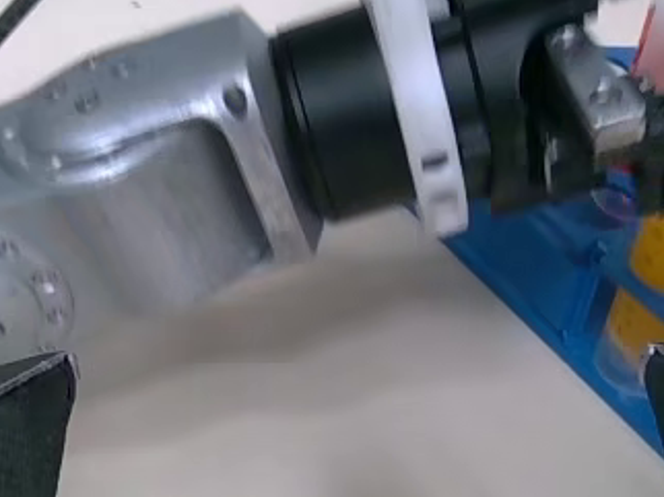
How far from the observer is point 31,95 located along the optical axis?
174 mm

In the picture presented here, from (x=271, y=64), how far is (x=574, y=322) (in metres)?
0.145

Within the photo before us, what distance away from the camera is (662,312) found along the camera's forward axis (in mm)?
233

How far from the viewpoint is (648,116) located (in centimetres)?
15.3

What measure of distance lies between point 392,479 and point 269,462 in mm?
35

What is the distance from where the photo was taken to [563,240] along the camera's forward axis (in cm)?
26.0

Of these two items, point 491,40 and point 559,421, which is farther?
point 559,421

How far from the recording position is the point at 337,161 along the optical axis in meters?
0.171

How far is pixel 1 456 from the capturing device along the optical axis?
7.4 cm

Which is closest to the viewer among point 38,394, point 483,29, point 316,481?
point 38,394

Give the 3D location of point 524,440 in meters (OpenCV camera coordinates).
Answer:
(0.058, 0.058, 0.244)

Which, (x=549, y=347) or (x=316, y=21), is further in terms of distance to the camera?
(x=549, y=347)

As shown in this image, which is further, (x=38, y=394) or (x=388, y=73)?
(x=388, y=73)

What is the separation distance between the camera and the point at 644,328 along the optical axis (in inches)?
9.68

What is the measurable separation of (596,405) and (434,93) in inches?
5.57

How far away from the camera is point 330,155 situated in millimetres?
171

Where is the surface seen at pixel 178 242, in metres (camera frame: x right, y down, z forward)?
(-0.032, -0.001, 0.170)

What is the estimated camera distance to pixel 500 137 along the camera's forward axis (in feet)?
0.550

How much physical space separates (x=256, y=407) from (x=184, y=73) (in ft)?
0.380

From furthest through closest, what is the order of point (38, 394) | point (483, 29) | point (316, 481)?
1. point (316, 481)
2. point (483, 29)
3. point (38, 394)

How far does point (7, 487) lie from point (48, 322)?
10.1cm

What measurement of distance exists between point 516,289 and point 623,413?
5.6cm

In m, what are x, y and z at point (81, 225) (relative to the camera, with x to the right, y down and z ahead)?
(-0.050, -0.004, 0.161)
